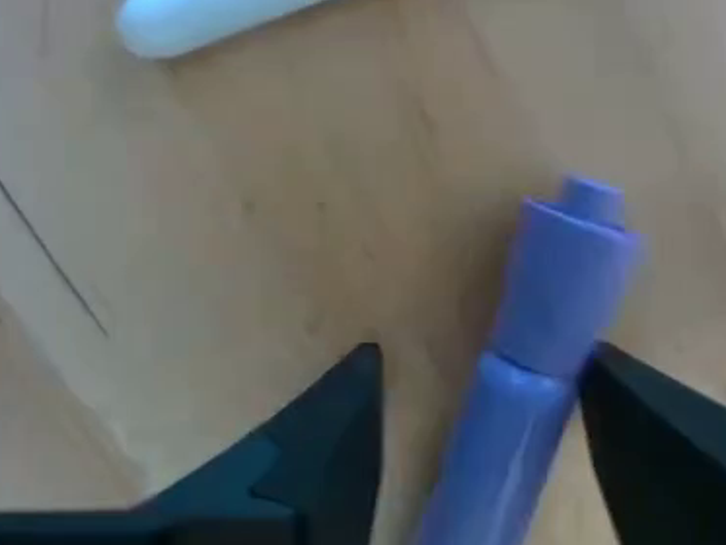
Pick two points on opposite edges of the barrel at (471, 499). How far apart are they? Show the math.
Actual span ≈ 1.5 cm
Endpoints: (436, 486), (527, 521)
Apparent span = √((527 − 436)² + (521 − 486)²) = 97 px
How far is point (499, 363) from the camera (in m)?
0.091
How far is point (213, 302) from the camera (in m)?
0.099
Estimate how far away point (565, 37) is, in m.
0.091
